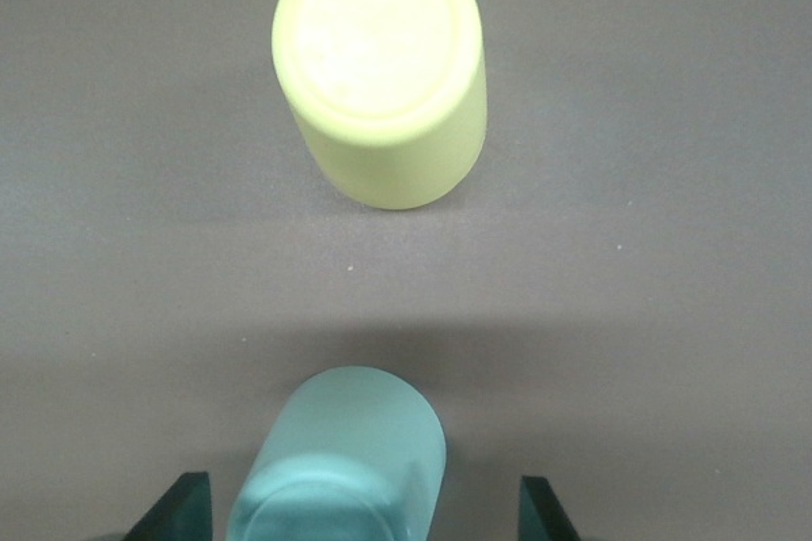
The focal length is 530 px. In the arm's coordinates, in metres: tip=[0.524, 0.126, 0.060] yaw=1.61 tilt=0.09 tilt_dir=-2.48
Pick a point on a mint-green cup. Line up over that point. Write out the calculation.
Mint-green cup: pixel (333, 515)
Where the gripper would land: (370, 489)
Error right in the picture ≈ -0.008 m
Error up in the picture ≈ 0.002 m
Picture right, in the arm's axes = (cos(yaw), sin(yaw)) = (cos(1.61), sin(1.61)) = (-0.039, 0.999)
Picture up, in the arm's axes = (-sin(yaw), cos(yaw)) = (-0.999, -0.039)
Move = error right × picture right + error up × picture up = -0.008 × (-0.039, 0.999) + 0.002 × (-0.999, -0.039) = (-0.002, -0.008) m
Target = tip + move = (0.524, 0.126) + (-0.002, -0.008) = (0.522, 0.118) m
Distance to move = √((-0.002)² + (-0.008)²) = 0.008 m
Lined up already (within 0.02 m)? 0.008 < 0.02, so yes
